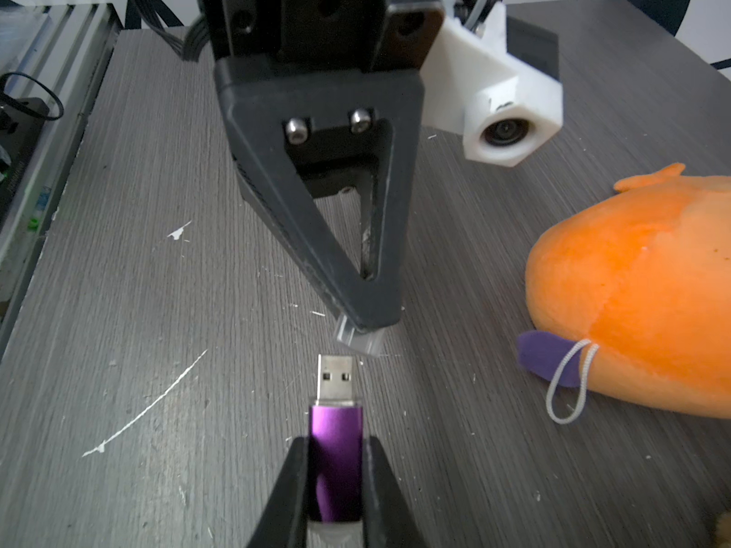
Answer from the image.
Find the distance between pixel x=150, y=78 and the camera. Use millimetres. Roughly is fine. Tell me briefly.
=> 325 mm or so.
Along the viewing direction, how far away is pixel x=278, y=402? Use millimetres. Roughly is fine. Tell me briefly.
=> Depth: 178 mm.
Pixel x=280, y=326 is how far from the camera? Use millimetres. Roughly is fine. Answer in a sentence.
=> I'd estimate 200 mm.
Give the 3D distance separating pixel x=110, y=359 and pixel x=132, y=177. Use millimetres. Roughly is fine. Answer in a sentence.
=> It's about 155 mm.
